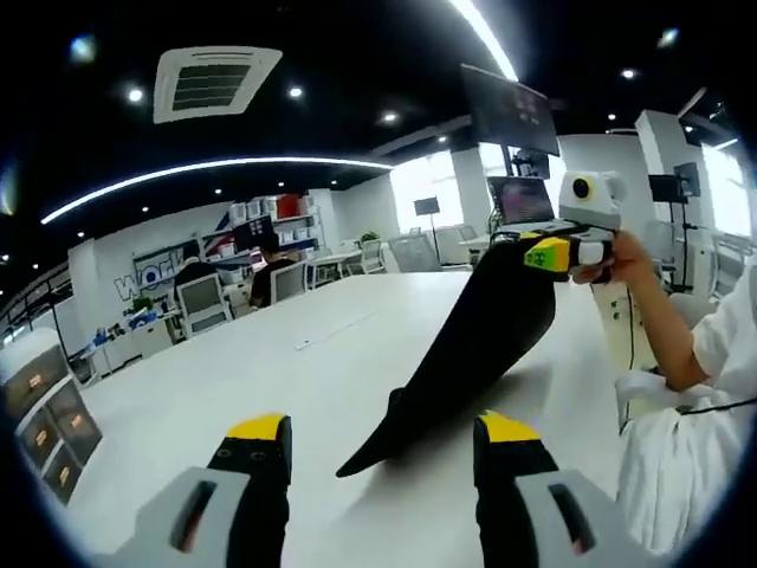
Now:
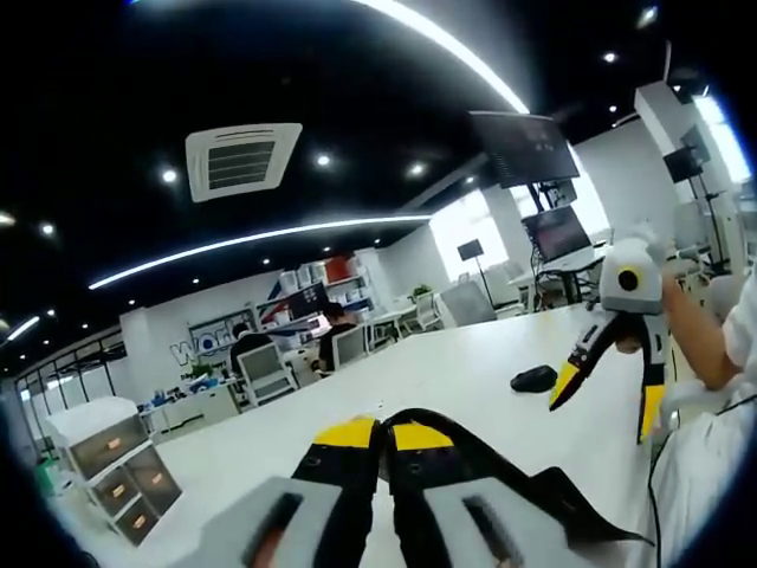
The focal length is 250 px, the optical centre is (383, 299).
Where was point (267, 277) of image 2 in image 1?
[217, 208]
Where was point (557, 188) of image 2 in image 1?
[531, 165]
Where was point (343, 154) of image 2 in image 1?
[318, 89]
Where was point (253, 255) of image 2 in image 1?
[206, 183]
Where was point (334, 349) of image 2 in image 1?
[272, 285]
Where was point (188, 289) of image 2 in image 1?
[137, 218]
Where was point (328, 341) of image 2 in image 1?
[266, 275]
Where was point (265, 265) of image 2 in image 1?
[217, 195]
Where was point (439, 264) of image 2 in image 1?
[392, 215]
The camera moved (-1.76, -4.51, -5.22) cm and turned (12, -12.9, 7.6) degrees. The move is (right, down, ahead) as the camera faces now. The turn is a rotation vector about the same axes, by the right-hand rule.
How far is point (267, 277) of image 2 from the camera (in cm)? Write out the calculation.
In image 1: (217, 208)
Lens distortion: too large to triangulate
Depth ~ 519.5 cm
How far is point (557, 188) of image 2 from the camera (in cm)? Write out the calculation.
In image 1: (531, 165)
Lens distortion: too large to triangulate
Depth ~ 146.9 cm
